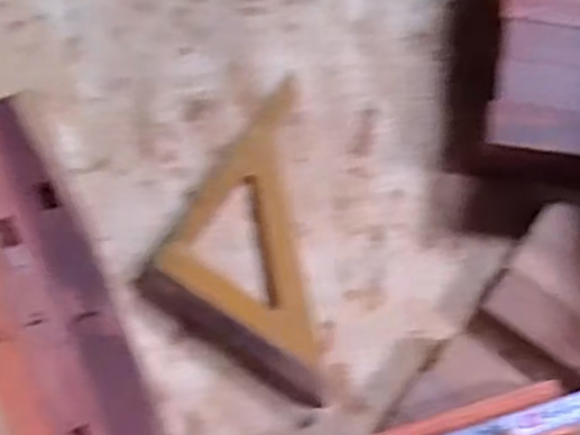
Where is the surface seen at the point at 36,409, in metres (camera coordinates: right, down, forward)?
(-0.146, 0.111, 0.443)

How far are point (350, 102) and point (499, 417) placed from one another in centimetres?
23.3

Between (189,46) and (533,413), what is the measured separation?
0.335 metres

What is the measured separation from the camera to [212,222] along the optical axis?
0.502 metres

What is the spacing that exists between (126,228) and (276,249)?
9.9 cm

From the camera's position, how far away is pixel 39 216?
47.1 centimetres

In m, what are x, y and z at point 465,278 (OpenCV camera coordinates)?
(0.114, 0.040, 0.496)

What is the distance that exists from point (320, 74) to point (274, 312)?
172mm

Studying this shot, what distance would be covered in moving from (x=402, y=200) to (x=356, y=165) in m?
0.039

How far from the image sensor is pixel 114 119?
526mm

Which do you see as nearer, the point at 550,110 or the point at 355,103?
the point at 550,110

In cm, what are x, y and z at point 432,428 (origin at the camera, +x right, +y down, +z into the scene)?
(8.0, 11.9, 42.6)

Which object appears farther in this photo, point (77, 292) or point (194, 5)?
point (194, 5)

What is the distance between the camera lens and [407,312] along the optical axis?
49.1 cm

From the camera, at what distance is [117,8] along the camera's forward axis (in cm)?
55.7

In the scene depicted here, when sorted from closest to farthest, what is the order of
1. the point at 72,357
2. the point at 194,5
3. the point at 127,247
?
the point at 72,357
the point at 127,247
the point at 194,5

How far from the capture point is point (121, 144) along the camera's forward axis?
52.0 cm

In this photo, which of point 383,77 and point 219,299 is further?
point 383,77

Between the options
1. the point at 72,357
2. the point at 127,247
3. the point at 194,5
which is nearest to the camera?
the point at 72,357

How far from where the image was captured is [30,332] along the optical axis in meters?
0.455

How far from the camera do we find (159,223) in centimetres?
50.8

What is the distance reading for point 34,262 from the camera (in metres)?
0.468

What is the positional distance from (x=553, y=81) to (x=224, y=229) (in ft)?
0.757
